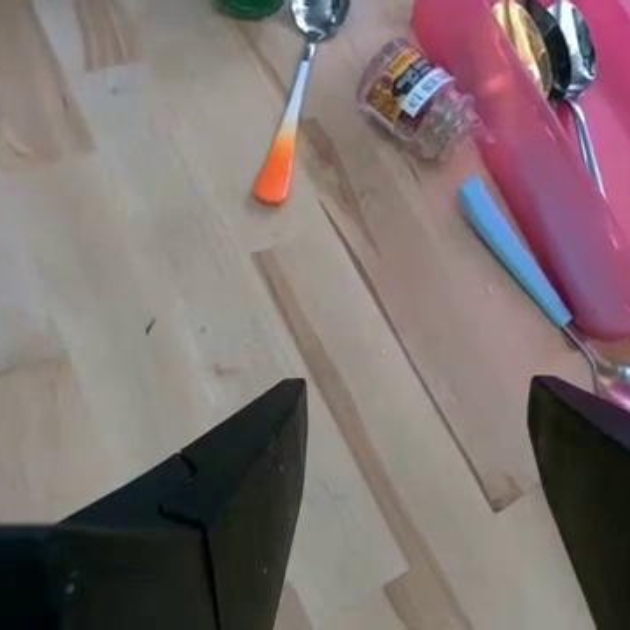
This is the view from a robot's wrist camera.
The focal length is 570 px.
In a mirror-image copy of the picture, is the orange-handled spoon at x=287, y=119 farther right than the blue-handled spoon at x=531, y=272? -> Yes
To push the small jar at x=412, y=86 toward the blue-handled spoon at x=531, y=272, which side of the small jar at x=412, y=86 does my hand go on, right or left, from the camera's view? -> Left
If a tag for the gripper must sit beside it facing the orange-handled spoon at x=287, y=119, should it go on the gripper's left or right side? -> Left
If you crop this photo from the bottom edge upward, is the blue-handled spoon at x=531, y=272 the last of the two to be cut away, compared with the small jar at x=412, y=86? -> No
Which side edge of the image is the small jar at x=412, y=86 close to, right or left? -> Right
